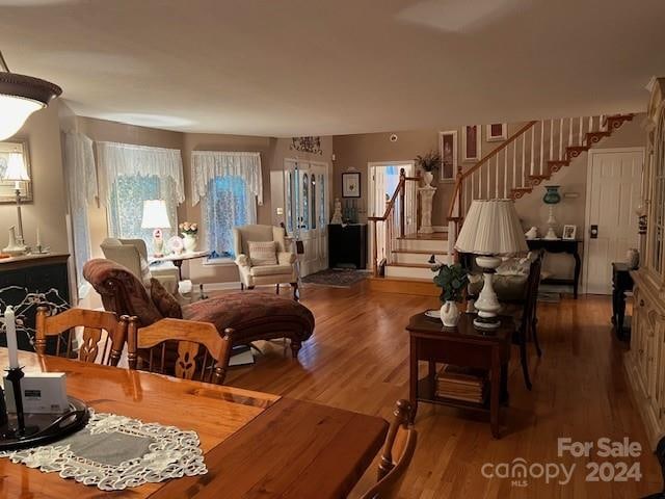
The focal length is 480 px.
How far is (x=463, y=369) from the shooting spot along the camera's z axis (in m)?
3.27

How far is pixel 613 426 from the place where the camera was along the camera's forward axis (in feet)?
9.78

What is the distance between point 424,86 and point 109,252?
136 inches

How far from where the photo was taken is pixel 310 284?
7.93 m

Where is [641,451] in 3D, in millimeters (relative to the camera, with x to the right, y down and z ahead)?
(1720, 1125, 2695)

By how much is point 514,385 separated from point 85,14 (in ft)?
11.9

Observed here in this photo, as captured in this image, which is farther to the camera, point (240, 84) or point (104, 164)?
point (104, 164)

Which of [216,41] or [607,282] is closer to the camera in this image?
[216,41]

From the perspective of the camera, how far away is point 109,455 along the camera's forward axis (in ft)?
4.02

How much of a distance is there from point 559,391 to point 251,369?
2.41 m

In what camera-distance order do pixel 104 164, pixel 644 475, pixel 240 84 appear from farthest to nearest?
1. pixel 104 164
2. pixel 240 84
3. pixel 644 475

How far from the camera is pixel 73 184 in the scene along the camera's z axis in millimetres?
5070

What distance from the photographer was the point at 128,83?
382cm

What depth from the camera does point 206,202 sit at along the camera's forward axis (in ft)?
23.9

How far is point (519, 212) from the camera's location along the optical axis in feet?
23.4

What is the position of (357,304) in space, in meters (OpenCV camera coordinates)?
(0.34, 0.73, 6.48)

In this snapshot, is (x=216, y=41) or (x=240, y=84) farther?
(x=240, y=84)

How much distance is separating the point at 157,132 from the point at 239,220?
1.77 meters

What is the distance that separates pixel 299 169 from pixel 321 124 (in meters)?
2.56

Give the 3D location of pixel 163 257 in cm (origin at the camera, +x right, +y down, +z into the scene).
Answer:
(-214, 10, 613)

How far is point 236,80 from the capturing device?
3.72m

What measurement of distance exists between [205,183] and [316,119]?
244 cm

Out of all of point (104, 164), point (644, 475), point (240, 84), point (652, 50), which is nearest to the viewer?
point (644, 475)
